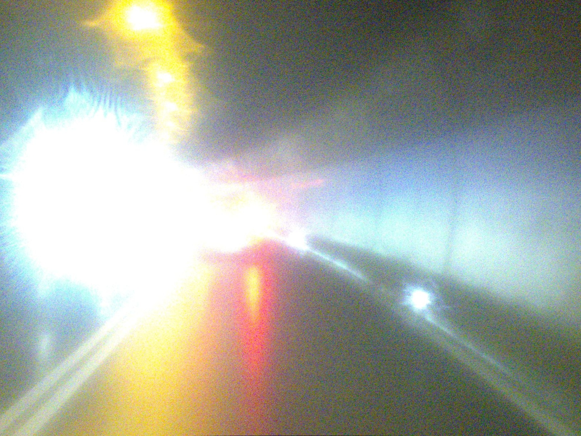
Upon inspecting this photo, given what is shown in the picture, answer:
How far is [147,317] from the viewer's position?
16.0m

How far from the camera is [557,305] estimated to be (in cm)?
1438

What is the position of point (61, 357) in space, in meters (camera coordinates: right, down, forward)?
(-2.11, 1.28, 11.48)

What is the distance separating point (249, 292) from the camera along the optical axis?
30.7 meters

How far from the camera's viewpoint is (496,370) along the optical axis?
11125mm

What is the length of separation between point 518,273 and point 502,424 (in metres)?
8.43

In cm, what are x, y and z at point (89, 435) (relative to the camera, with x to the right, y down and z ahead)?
(-133, 144, 829)

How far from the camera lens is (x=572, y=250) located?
1458 centimetres

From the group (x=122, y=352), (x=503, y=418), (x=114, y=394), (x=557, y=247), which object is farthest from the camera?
(x=557, y=247)

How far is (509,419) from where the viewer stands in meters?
8.84

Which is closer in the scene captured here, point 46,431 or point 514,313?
point 46,431

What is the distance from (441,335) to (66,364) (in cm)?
446

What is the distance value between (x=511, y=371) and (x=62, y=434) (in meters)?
4.01

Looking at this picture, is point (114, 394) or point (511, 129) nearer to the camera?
point (114, 394)

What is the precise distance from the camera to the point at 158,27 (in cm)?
2423

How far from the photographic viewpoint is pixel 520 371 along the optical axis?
10419 mm

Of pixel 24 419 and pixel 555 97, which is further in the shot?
pixel 555 97

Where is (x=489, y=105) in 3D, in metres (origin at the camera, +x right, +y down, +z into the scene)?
(3.05, -1.70, 19.04)

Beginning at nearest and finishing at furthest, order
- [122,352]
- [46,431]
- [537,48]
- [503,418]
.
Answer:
[46,431] < [503,418] < [122,352] < [537,48]

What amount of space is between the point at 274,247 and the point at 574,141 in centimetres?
1673

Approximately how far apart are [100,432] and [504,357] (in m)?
4.43

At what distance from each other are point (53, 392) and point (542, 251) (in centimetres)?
809

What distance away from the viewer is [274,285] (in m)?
30.6
